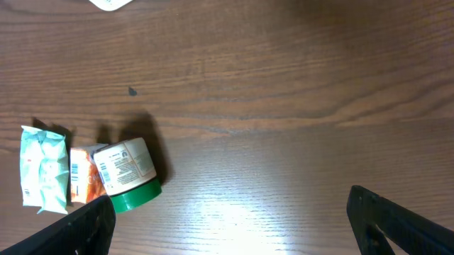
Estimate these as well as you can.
Depth-wise, along the approach, the pale green packet @ (45, 173) lies in front of the fingers by eight inches.
Relative to the gripper, the pale green packet @ (45, 173) is on the left.
